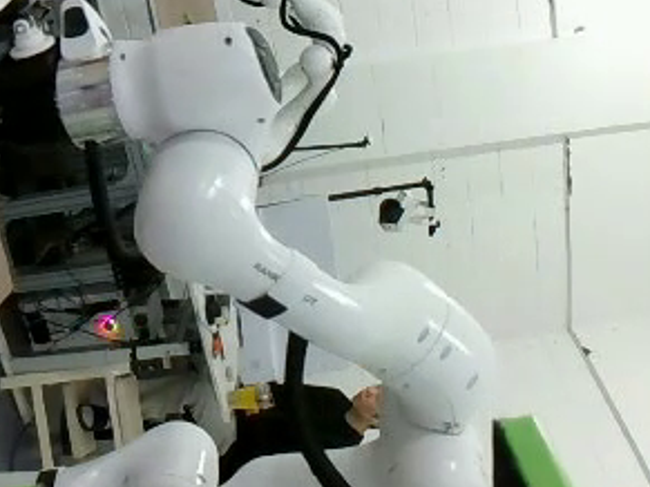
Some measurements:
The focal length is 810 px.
measured depth of the point at (572, 215): 4.30 meters.
distance between the point at (378, 70) and the point at (255, 349): 1.91 meters.
distance the point at (593, 1) to the point at (434, 153): 1.13 meters.
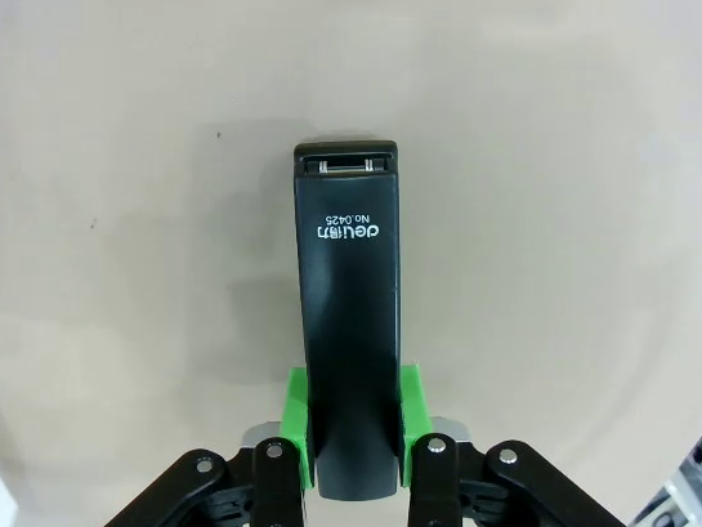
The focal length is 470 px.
measured depth of the point at (356, 178): 0.11 meters.
distance between the point at (518, 470) and the point at (98, 322): 0.17 meters.
distance the point at (448, 56) to the point at (81, 17): 0.12 meters.
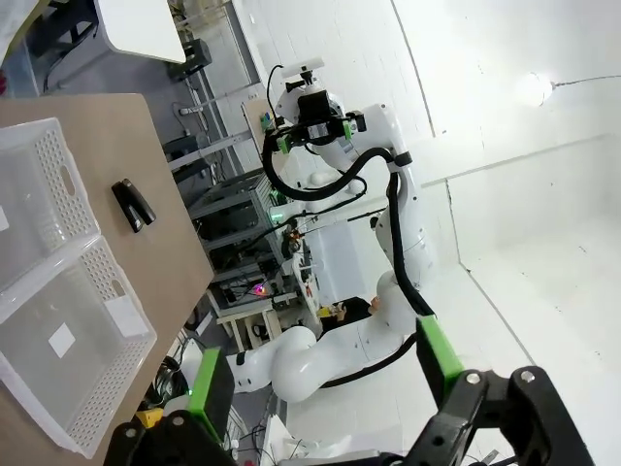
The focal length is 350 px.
measured depth of the point at (265, 249): 2.86 meters.
distance between the point at (493, 29) and the point at (356, 358): 4.10 meters.
distance the point at (493, 326) to the point at (442, 135): 2.18 meters.
